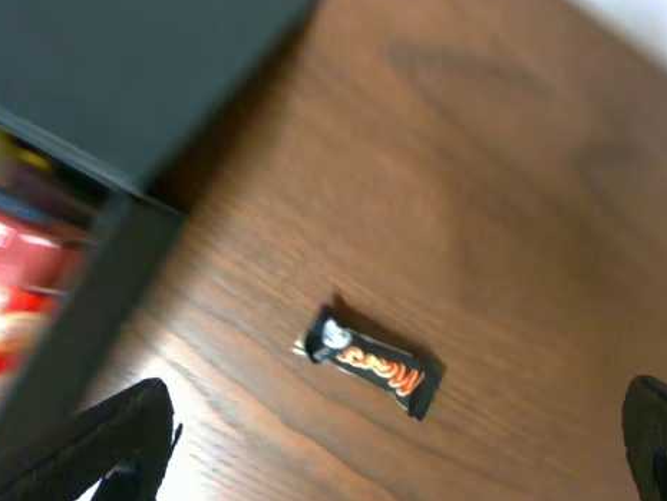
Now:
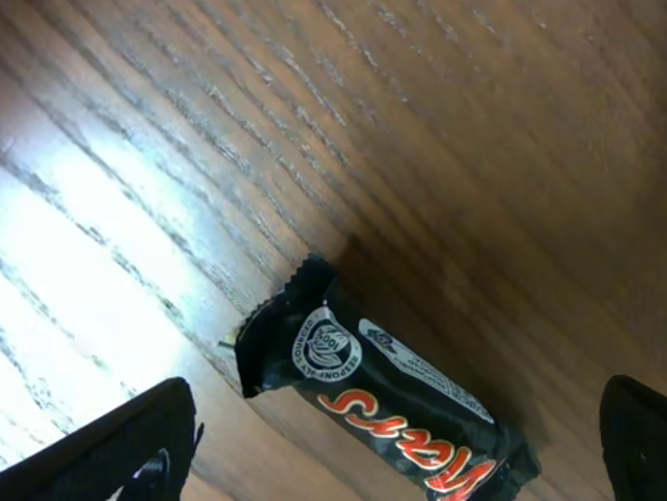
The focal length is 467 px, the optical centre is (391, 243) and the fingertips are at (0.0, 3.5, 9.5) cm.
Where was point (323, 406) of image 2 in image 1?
[339, 361]
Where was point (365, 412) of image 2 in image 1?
[356, 356]
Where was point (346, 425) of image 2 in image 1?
[350, 367]
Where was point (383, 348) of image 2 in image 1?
[359, 334]
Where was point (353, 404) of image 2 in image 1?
[351, 354]
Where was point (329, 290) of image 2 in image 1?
[330, 316]
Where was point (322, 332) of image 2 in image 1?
[332, 330]
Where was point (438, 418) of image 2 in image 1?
[386, 353]
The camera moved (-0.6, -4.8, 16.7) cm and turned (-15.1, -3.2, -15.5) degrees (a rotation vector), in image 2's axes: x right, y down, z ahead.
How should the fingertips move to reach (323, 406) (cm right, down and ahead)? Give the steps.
Match in image 1: (339, 361)
Lens distortion: small
With the camera's turn undone = (339, 361) rotated by (15.1, 3.2, 15.5) degrees = (354, 223)
Parallax in y = 223 - 406 = -183 px
Pixels from centre = 223 - 243 = -20 px
Depth = (focal length * move down - pixels from centre * move ahead) / parallax = (467 * (-4.8) - (-20) * 16.7) / (-183) = (-2241.6 - (-334)) / (-183) = -1907.6 / (-183) = 10.4 cm
Right of the camera = (x - centre x) * depth / focal length = (323 - 391) * 10.4 / 467 = -1.5 cm
Down from the camera = (y - centre y) * depth / focal length = (406 - 243) * 10.4 / 467 = 3.6 cm
From the fingertips = (right, down, depth) - fingertips = (-1.5, 3.6, 10.4) - (0.0, 3.5, 9.5) = (-1.5, 0.1, 0.9) cm
Between the fingers? maybe
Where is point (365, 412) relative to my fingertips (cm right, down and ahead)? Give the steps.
Match in image 1: (356, 356)
Lens distortion: small
With the camera's turn undone = (356, 356) rotated by (15.1, 3.2, 15.5) degrees = (371, 223)
Parallax in y = 223 - 412 = -189 px
Pixels from centre = 223 - 243 = -20 px
Depth = (focal length * move down - pixels from centre * move ahead) / parallax = (467 * (-4.8) - (-20) * 16.7) / (-189) = (-2241.6 - (-334)) / (-189) = -1907.6 / (-189) = 10.1 cm
Right of the camera = (x - centre x) * depth / focal length = (365 - 391) * 10.1 / 467 = -0.6 cm
Down from the camera = (y - centre y) * depth / focal length = (412 - 243) * 10.1 / 467 = 3.7 cm
From the fingertips = (right, down, depth) - fingertips = (-0.6, 3.7, 10.1) - (0.0, 3.5, 9.5) = (-0.6, 0.2, 0.6) cm
Between the fingers? yes
